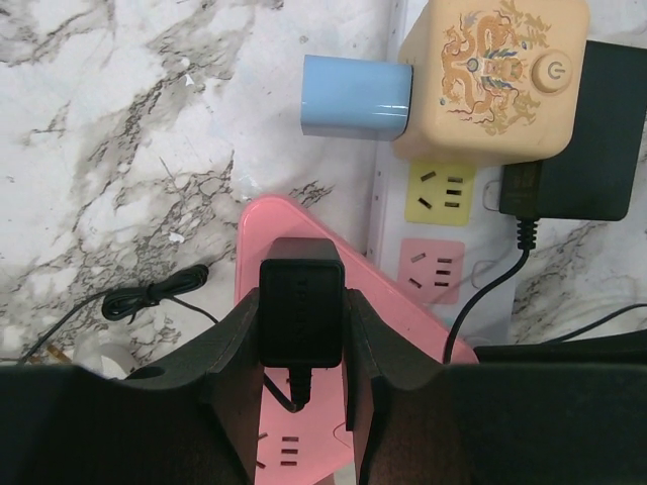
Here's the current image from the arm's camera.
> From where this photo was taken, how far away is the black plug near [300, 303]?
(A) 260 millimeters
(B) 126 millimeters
B
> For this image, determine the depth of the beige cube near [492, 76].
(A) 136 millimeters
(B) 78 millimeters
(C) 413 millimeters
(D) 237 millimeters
A
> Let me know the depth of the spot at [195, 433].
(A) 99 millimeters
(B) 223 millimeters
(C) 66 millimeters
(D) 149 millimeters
C
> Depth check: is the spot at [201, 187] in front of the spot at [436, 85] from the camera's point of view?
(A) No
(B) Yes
A
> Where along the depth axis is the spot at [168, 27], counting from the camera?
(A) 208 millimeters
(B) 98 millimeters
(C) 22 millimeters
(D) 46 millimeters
A
